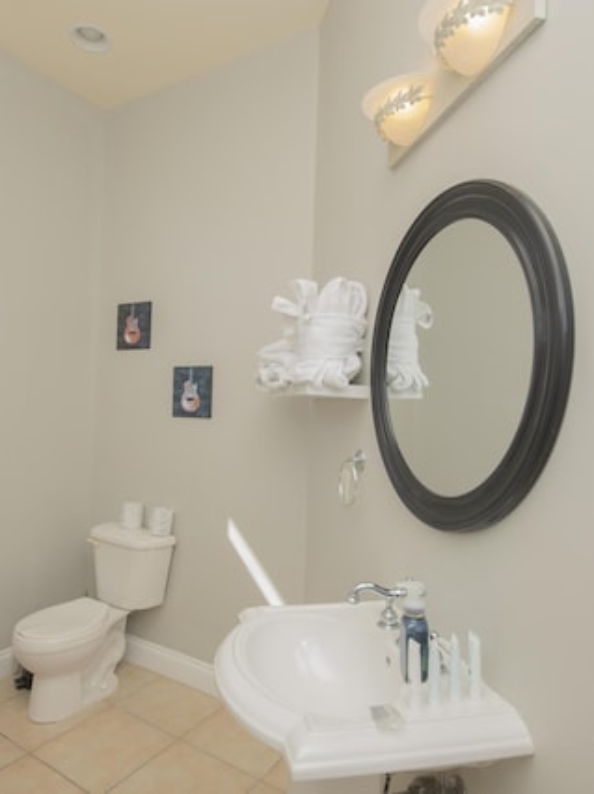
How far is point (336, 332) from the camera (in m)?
1.467
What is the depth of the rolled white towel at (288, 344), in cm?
158.7
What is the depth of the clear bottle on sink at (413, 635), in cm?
96.4
